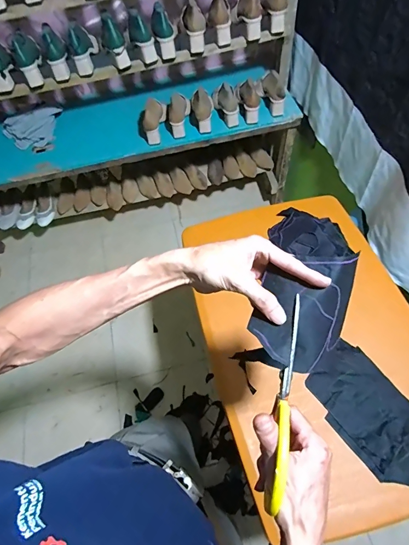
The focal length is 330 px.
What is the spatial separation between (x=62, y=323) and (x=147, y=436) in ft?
1.225

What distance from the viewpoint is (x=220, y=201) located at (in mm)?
1998

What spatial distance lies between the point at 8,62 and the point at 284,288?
1249mm

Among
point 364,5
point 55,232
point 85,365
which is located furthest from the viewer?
point 55,232

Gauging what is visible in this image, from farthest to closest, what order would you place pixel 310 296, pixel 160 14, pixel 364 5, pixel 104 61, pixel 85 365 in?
pixel 85 365, pixel 104 61, pixel 160 14, pixel 364 5, pixel 310 296

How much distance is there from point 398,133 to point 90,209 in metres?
1.394

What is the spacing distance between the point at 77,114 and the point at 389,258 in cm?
134.2

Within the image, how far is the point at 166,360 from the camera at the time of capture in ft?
5.000

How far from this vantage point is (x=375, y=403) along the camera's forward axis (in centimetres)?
69.3

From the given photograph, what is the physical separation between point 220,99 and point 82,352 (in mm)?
1239

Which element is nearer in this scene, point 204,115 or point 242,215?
point 242,215

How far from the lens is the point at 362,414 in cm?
68.5

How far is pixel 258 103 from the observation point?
126.2 centimetres

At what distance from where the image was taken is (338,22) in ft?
3.362

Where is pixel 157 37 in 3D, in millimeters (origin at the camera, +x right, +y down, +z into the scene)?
(-157, -792, 1123)

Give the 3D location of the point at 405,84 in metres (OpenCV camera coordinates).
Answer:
(0.470, -0.439, 0.778)

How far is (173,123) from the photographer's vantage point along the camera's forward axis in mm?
1260

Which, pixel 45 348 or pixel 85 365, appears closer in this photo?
pixel 45 348

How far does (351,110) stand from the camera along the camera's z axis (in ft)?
3.433

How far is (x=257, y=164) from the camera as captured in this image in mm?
1741

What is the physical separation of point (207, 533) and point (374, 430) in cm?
42.4

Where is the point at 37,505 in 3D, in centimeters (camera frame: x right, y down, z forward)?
(-11.2, 15.6, 22.4)

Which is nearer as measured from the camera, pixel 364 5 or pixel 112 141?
pixel 364 5
